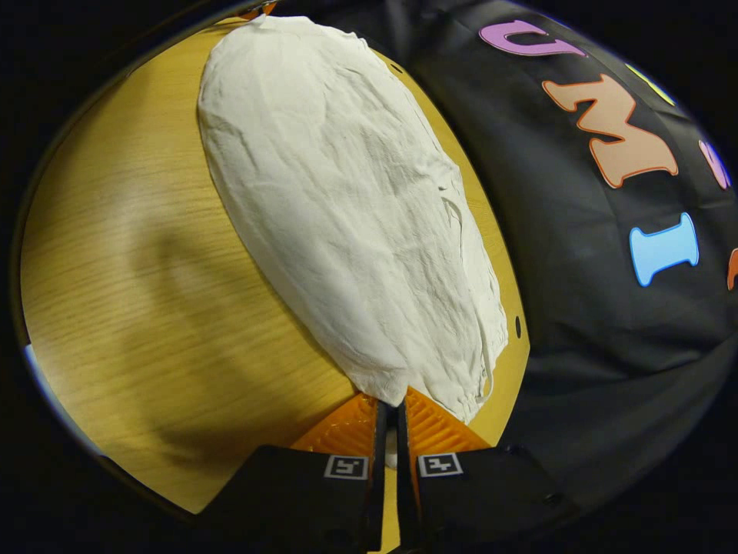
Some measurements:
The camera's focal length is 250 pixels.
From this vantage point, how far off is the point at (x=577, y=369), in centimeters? 52.2 cm
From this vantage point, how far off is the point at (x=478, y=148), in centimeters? 58.9 cm
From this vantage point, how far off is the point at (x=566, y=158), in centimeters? 41.6 cm
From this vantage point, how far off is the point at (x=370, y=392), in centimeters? 11.8 cm
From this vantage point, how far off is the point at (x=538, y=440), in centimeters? 46.0 cm
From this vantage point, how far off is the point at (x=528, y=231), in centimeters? 56.1 cm
